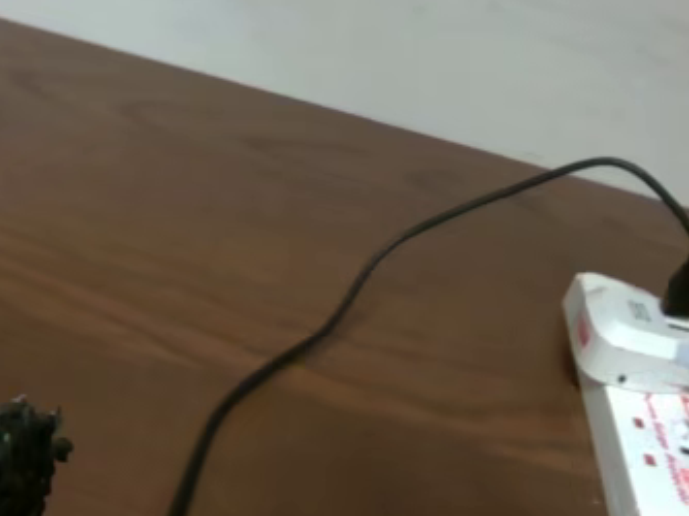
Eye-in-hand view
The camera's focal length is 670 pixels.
Q1. How far does the hand have to reach forward to get level with the white adapter near <648, 360>, in cm? Return JSON.
A1. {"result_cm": 19.5}

Q2. Relative to the gripper, how far over to the left or right is the white adapter near <648, 360>, in cm? Return JSON. Use signs: + is left.
A2. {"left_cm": -13.7}

